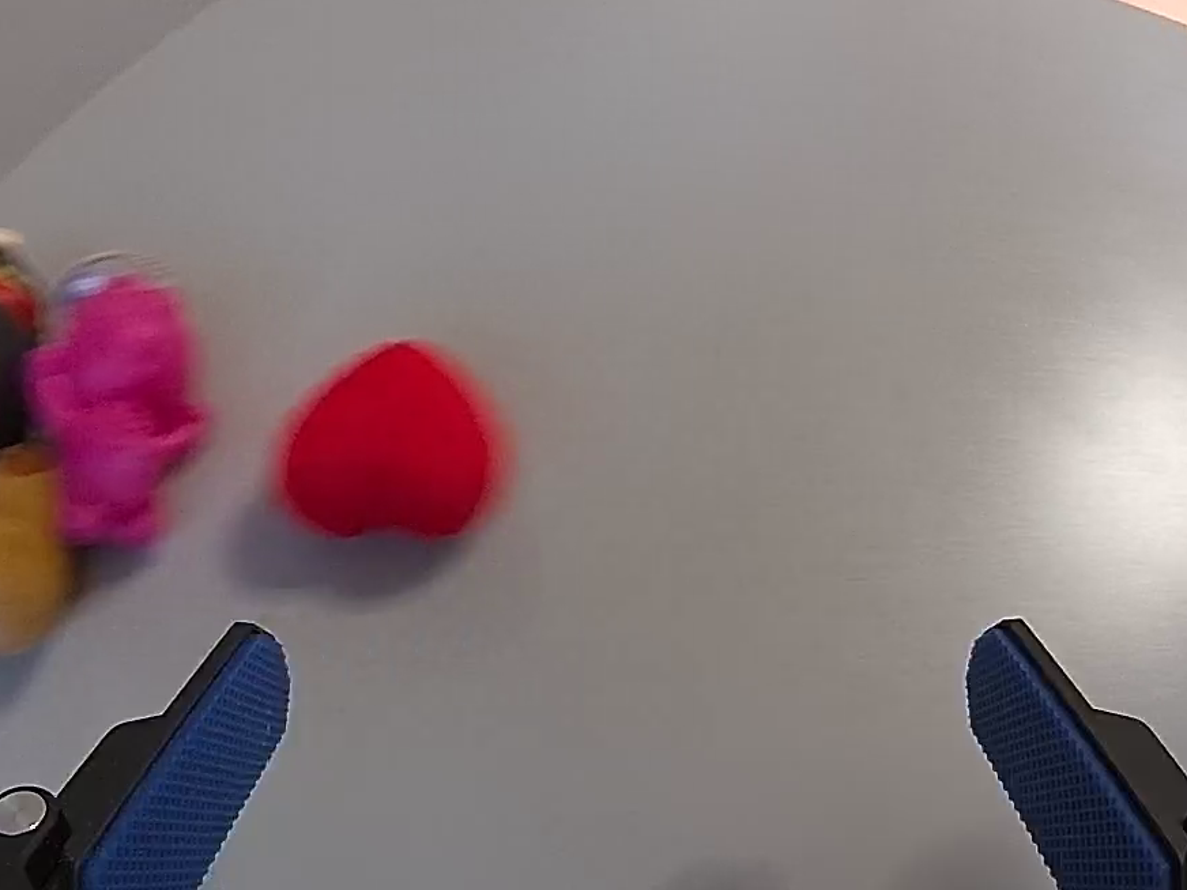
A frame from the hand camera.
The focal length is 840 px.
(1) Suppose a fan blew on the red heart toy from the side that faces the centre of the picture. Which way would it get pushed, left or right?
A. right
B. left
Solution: B.
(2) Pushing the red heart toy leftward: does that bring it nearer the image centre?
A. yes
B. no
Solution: B.
